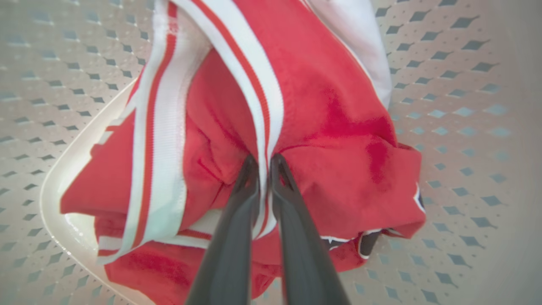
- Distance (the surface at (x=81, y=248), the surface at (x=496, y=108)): 29.2 centimetres
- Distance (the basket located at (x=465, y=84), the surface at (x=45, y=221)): 28.6 centimetres
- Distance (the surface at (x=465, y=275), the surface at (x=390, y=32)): 13.3 centimetres
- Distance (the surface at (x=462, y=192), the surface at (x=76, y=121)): 24.0 centimetres
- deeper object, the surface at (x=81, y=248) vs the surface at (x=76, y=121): The surface at (x=81, y=248)
